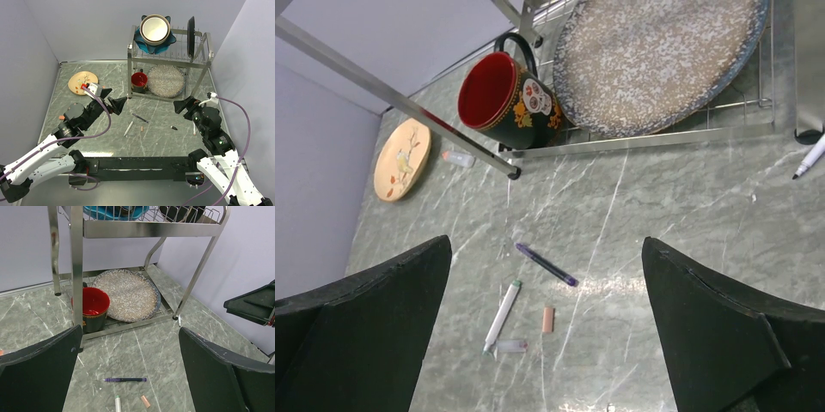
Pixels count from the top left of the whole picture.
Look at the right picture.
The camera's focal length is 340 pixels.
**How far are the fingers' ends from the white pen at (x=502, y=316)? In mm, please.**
352

